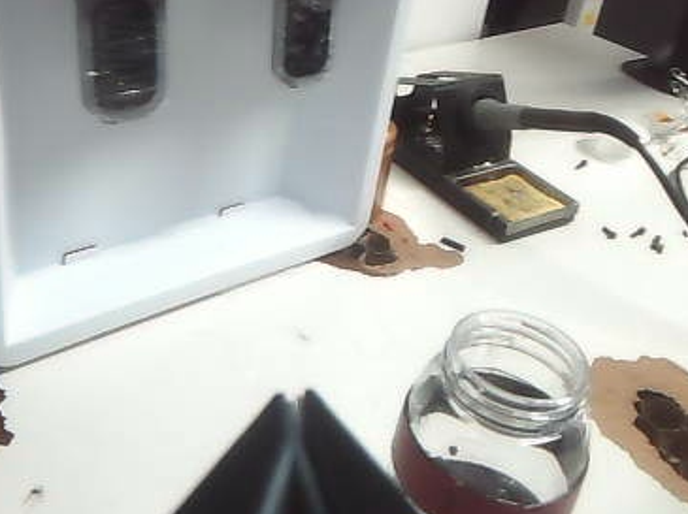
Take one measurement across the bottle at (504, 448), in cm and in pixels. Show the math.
Actual span ≈ 6.0 cm
Edges: (404, 409), (581, 478)
Span in pixels = √((581 − 404)² + (478 − 409)²) = 190 px
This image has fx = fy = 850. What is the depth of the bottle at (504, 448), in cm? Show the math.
Depth = focal length × actual span ÷ span in pixels = 850 × 6.0 ÷ 190 = 26.8 cm
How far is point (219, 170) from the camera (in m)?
0.509
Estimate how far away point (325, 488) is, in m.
0.083
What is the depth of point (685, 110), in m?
0.807
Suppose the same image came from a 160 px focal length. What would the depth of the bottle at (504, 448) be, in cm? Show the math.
Depth = focal length × actual span ÷ span in pixels = 160 × 6.0 ÷ 190 = 5.1 cm
